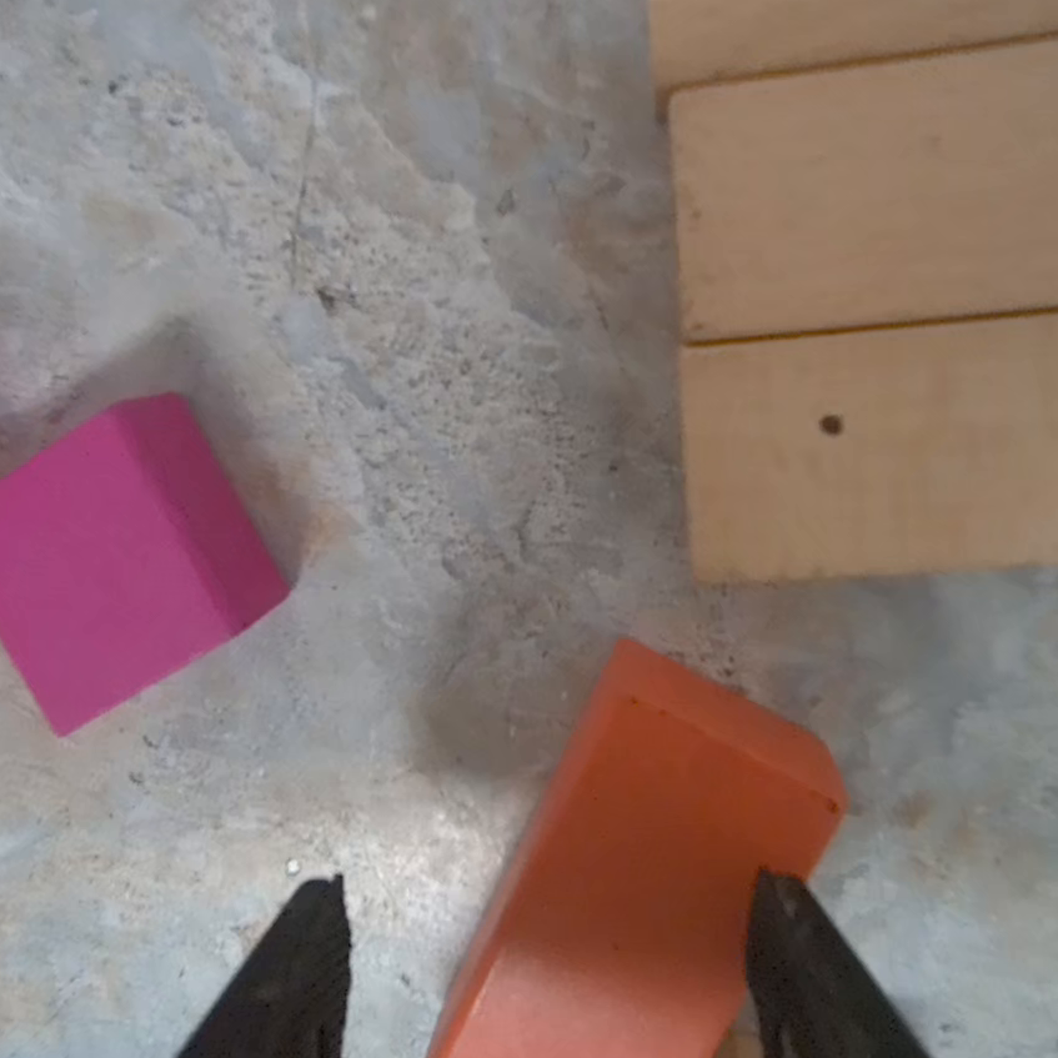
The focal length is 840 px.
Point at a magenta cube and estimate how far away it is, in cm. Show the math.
Location: (109, 553)
Endpoints: (49, 447), (180, 669)
Size in pixels = sqrt((180 - 49)^2 + (669 - 447)^2) = 258 px
Real size ≈ 2.9 cm
Distance from the camera = focal length * real size / size in pixels = 840 * 2.9 / 258 = 9.4 cm
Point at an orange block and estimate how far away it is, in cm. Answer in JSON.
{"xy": [701, 792], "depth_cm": 9.6}
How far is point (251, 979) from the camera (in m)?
0.078
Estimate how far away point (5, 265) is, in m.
0.114
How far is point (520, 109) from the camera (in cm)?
10.3
